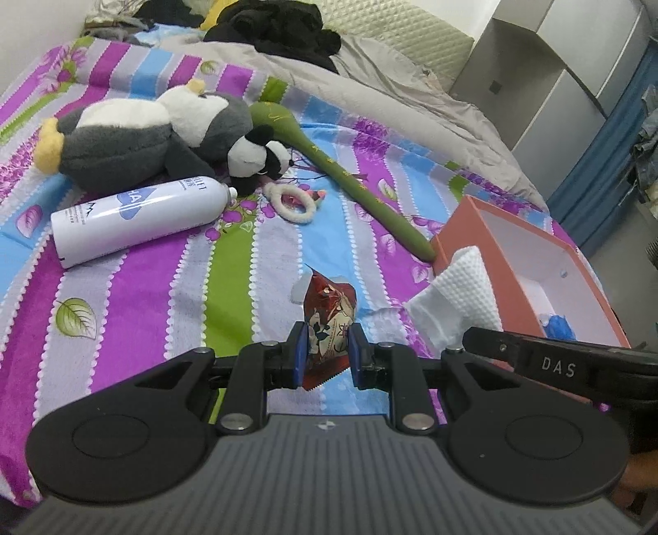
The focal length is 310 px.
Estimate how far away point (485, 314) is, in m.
0.198
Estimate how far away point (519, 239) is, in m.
0.499
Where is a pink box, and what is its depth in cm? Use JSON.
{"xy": [538, 273], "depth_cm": 56.9}
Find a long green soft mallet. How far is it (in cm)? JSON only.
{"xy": [270, 114], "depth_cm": 53.7}
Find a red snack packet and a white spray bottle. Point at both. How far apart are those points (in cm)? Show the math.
Red snack packet: pixel (330, 303), depth ≈ 15.6 cm
White spray bottle: pixel (92, 229), depth ≈ 23.8 cm
Difference across the image ≈ 23.9 cm
Depth difference = 23.8 − 15.6 = 8.2 cm
Straight-line distance = √(difference across the image² + depth difference²) = √(23.9² + 8.2²) = 25.3 cm
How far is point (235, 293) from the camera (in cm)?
30.7
